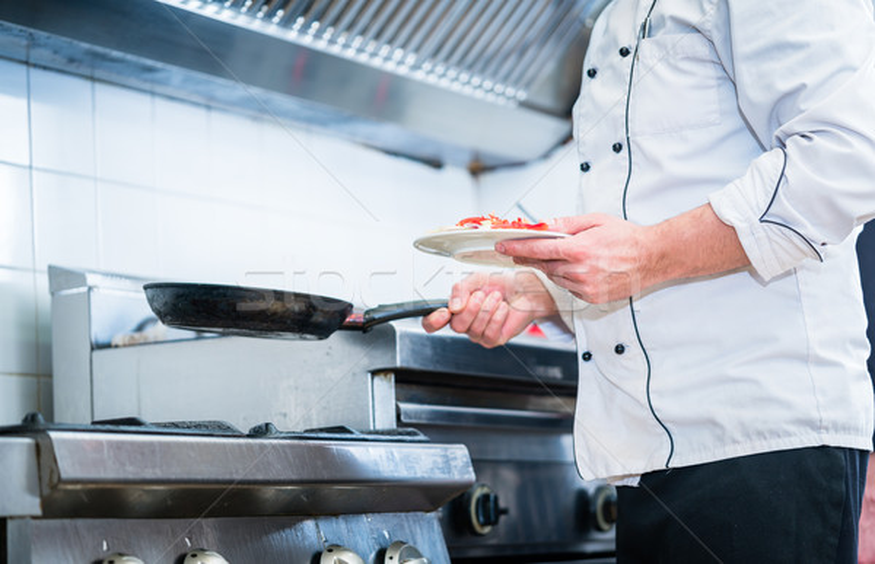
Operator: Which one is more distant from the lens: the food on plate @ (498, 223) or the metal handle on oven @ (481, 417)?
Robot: the metal handle on oven
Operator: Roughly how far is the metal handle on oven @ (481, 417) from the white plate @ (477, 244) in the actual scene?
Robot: approximately 1.6 feet
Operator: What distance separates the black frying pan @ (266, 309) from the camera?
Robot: approximately 6.4 feet
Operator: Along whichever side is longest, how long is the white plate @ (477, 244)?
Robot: approximately 0.6 feet
